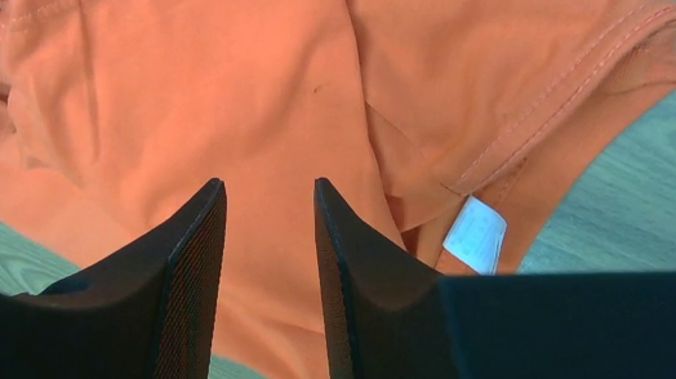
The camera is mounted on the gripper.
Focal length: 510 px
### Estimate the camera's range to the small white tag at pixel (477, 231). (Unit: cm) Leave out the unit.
20.1

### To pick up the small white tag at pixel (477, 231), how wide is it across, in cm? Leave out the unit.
1.9

